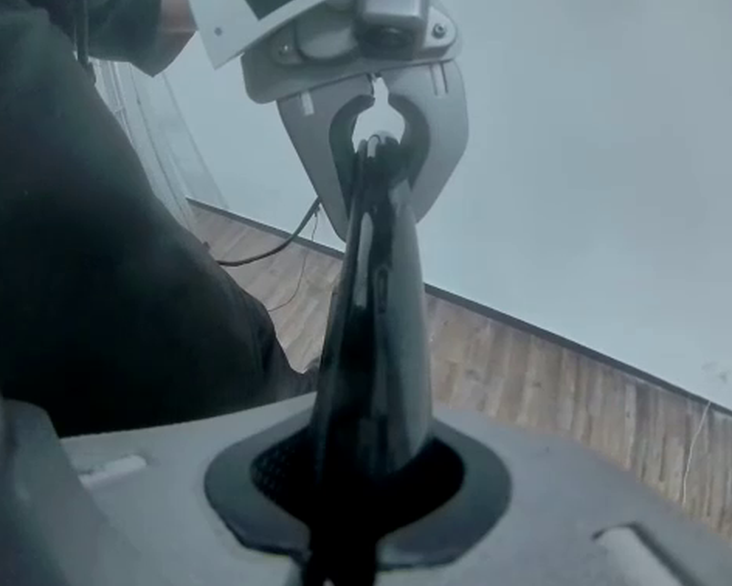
depth check: the spot at pixel <236, 219> vs the spot at pixel <535, 410>, which is farther
Answer: the spot at pixel <236, 219>
Guess how far the spot at pixel <272, 113> is from the lens. Measure in metres.
Answer: around 0.727m
Which one's further back, the spot at pixel <264, 213> or the spot at pixel <487, 99>?
Answer: the spot at pixel <264, 213>
How far away does the spot at pixel <445, 278> sit from the point where this was shot, in metres?
Answer: around 1.020m
How far away does the spot at pixel <503, 86> sit from the point where this was shot, in metres?
Answer: around 0.387m
In three-dimensional space, how far apart are the spot at pixel <264, 213> and the spot at pixel <272, 113>, in metres?
Answer: around 0.627m
